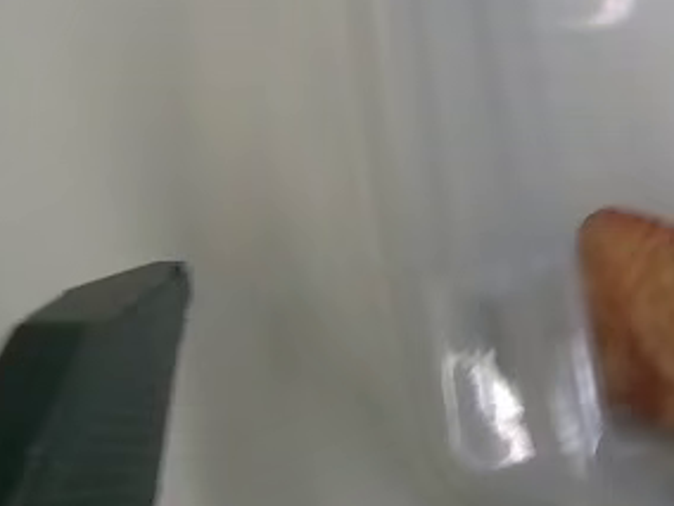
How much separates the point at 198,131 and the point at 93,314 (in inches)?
4.11

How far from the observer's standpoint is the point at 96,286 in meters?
0.096

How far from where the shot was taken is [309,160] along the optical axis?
17.9 centimetres

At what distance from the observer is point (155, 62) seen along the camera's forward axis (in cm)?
18.5

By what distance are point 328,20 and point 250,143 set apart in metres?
0.032

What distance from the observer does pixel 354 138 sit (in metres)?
0.181

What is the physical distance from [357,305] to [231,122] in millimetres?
43

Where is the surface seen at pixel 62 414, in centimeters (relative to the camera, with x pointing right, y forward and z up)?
(-2.0, 6.9, -1.2)

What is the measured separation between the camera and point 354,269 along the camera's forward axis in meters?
0.174

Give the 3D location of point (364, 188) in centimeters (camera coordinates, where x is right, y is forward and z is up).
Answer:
(0.5, 17.8, 1.2)

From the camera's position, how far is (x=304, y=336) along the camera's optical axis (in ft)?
0.555

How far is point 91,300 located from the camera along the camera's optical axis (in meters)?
0.087

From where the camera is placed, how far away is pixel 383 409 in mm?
165

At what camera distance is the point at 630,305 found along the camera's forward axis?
15.5 cm

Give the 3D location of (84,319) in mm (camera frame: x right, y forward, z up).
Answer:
(-21, 78, -5)
